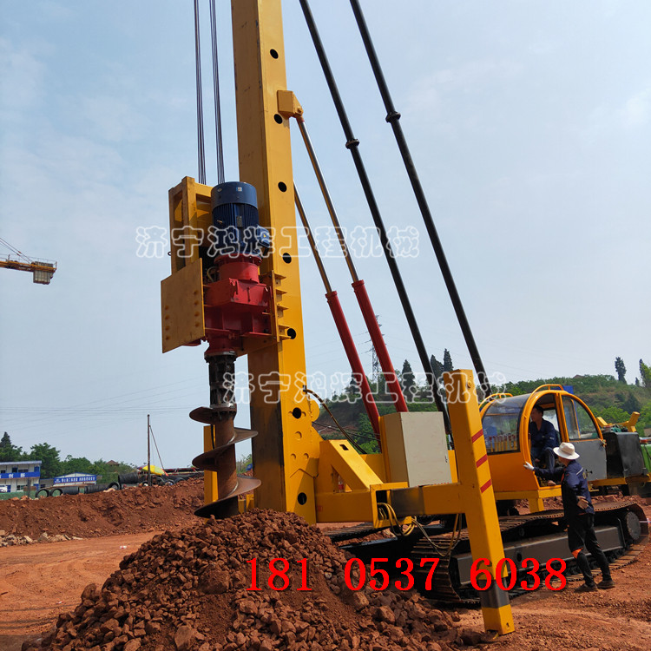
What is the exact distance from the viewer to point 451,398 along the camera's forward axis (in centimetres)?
447

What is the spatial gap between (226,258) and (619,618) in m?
4.54

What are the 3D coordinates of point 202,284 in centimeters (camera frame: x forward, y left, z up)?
(488, 106, 35)

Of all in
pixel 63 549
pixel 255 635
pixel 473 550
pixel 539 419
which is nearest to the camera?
pixel 255 635

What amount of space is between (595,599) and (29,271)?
59587 mm

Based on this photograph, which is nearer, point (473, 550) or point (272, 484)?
point (473, 550)

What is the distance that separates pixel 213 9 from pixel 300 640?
311 inches

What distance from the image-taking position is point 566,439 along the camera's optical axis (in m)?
7.70

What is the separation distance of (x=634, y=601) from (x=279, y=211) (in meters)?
5.00

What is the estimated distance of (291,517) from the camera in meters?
4.64

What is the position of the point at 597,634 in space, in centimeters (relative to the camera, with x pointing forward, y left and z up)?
(421, -202, -230)

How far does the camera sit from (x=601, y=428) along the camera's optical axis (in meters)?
8.83

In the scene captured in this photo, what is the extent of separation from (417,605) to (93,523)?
18.3m

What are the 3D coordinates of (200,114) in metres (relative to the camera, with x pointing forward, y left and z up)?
(7.32, 1.61, 2.73)

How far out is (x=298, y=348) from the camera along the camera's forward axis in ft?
18.0

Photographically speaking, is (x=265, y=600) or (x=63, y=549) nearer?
(x=265, y=600)

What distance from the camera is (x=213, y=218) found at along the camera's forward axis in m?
5.29

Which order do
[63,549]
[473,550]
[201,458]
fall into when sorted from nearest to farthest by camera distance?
1. [473,550]
2. [201,458]
3. [63,549]

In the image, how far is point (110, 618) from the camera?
3.77 metres

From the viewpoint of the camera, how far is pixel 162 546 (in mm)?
4336

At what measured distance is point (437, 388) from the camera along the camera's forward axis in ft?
21.1

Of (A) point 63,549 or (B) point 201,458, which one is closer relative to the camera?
(B) point 201,458

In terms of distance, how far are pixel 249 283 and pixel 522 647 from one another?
348 cm
